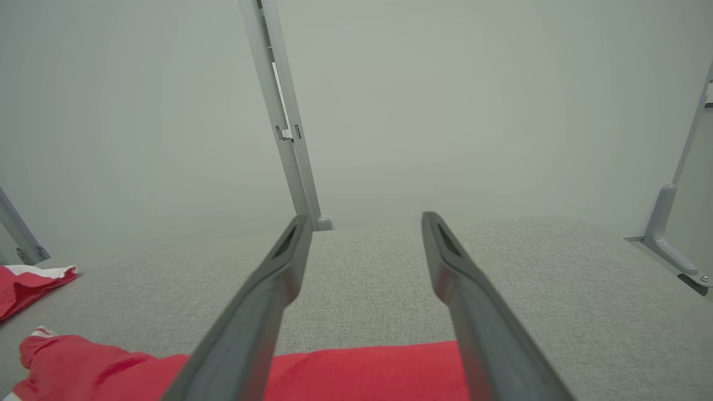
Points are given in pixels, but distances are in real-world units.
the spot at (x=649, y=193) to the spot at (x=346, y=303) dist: 88.0 cm
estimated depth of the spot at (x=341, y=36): 59.0 cm
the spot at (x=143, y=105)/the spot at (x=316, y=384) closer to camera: the spot at (x=316, y=384)
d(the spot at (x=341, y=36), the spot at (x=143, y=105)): 54.4 cm
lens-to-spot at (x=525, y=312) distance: 26.4 cm
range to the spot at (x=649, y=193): 68.7 cm
